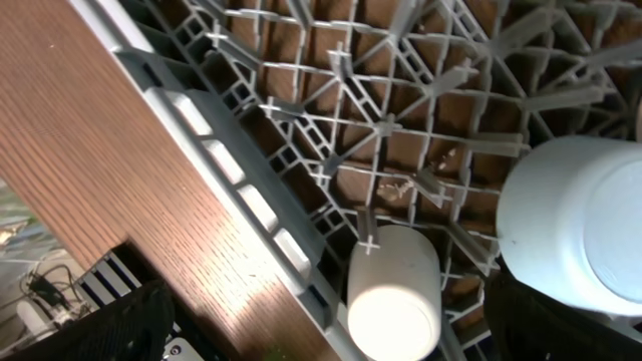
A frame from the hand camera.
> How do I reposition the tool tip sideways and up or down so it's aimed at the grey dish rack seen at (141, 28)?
Left by 13.5 centimetres, up by 6.9 centimetres
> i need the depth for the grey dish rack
23.9 centimetres
